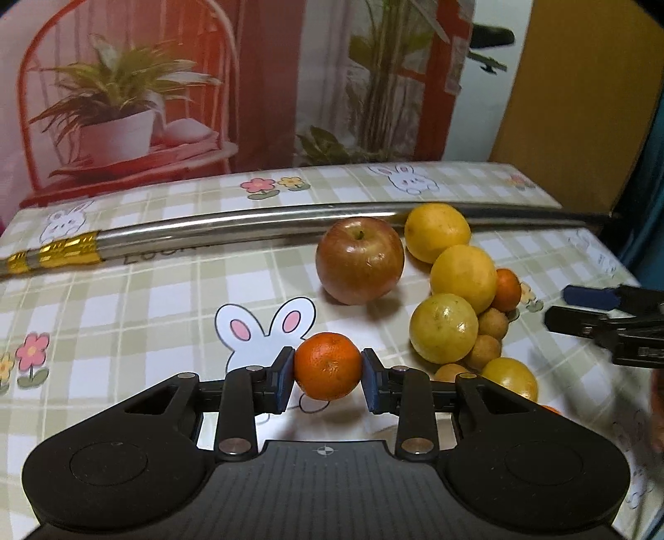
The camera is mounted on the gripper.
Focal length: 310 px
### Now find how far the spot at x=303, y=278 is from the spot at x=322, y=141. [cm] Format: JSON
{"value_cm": 43}

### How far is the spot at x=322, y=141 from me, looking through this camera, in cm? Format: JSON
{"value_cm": 58}

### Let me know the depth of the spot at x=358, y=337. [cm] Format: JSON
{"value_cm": 22}

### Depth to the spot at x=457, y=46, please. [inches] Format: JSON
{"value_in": 20}

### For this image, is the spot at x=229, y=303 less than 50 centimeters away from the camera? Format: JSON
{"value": true}

